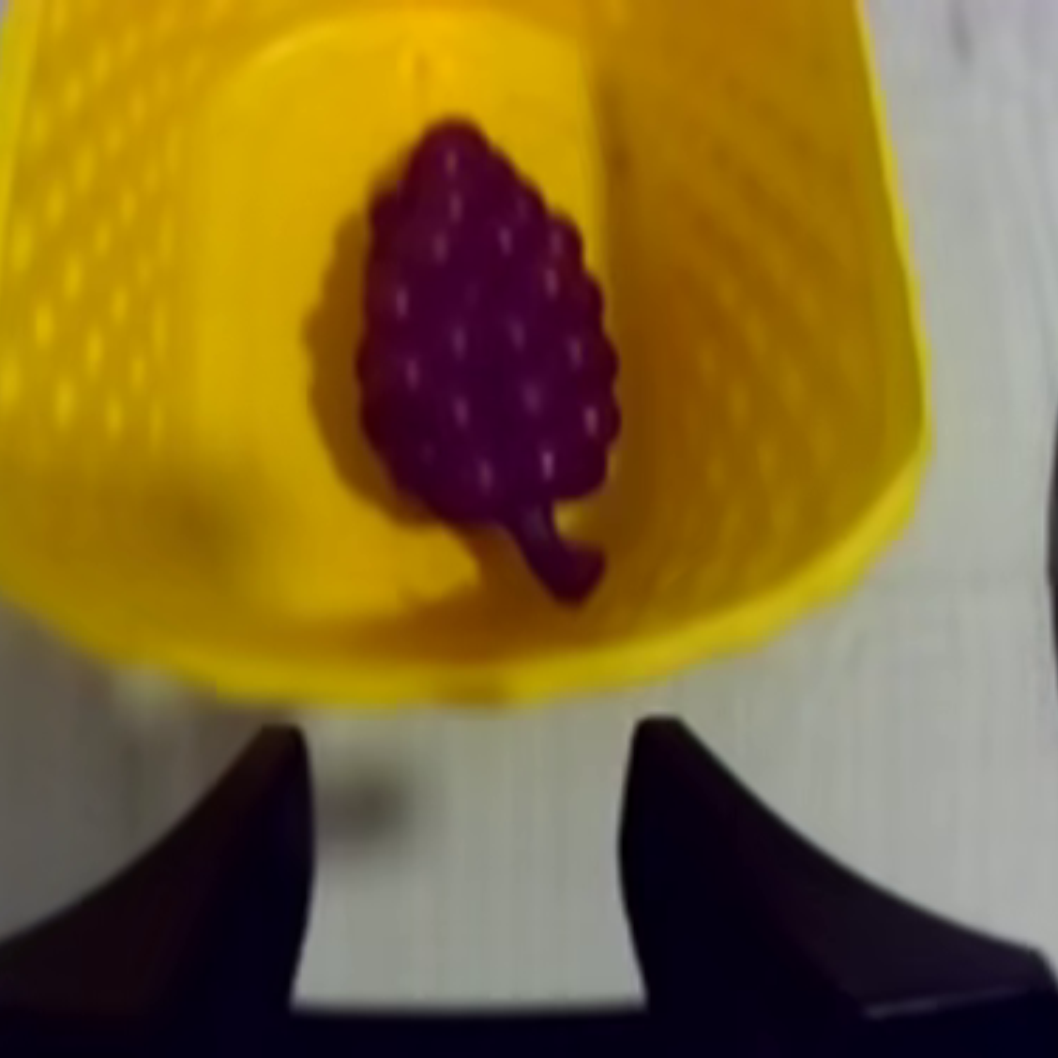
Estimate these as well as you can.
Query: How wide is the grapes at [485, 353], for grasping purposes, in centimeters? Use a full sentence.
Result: To fit around the grapes at [485, 353], the fingers should spread 6.9 cm.
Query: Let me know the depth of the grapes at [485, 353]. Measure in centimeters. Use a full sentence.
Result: Looking through the camera, the grapes at [485, 353] is about 27.0 cm away.
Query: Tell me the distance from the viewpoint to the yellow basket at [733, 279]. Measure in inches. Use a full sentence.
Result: In this image, the depth of the yellow basket at [733, 279] is roughly 10.8 in.
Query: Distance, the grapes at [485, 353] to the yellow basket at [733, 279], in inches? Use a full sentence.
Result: Measured point to point, the grapes at [485, 353] and the yellow basket at [733, 279] are 2.7 in apart.
